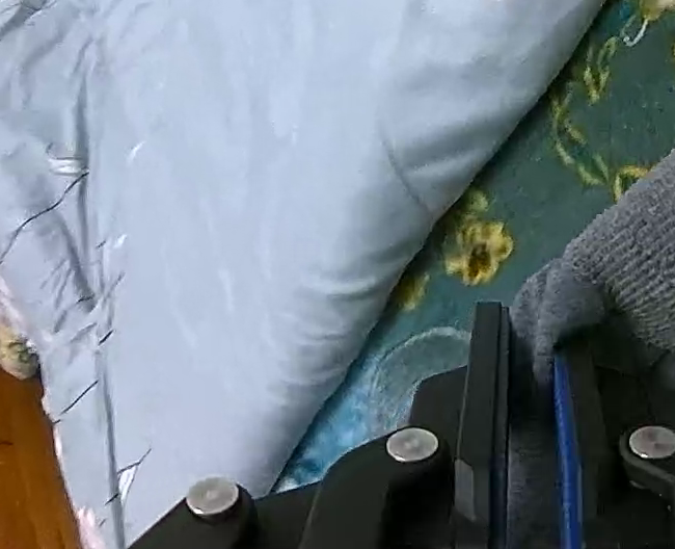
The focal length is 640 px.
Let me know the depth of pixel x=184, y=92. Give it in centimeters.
Approximately 52.0 cm.
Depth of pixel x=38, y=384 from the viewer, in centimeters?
136.9 cm from the camera.
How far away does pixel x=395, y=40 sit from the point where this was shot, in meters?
0.275 m from the camera.
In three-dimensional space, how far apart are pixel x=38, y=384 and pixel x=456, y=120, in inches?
About 54.3 in apart.
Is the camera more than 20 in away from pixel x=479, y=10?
nope
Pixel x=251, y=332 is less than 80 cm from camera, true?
yep
